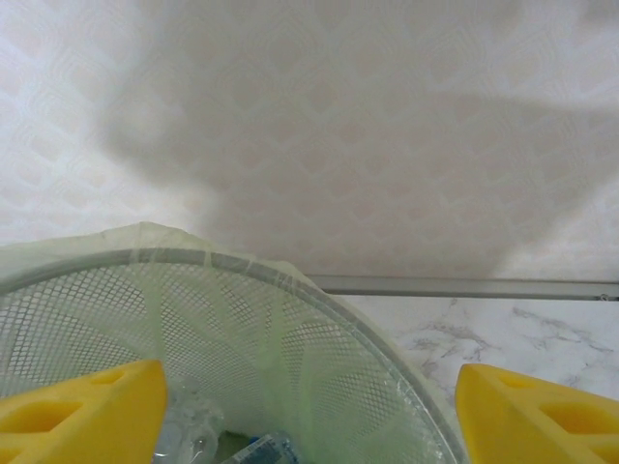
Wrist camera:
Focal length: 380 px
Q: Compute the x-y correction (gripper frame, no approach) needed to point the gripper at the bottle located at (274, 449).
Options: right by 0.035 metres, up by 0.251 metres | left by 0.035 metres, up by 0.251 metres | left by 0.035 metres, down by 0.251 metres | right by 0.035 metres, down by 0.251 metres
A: left by 0.035 metres, down by 0.251 metres
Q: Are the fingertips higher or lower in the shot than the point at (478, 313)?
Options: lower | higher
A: lower
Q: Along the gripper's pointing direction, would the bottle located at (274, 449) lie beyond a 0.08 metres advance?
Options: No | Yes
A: Yes
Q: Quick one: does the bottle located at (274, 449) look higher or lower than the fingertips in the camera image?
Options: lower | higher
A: lower
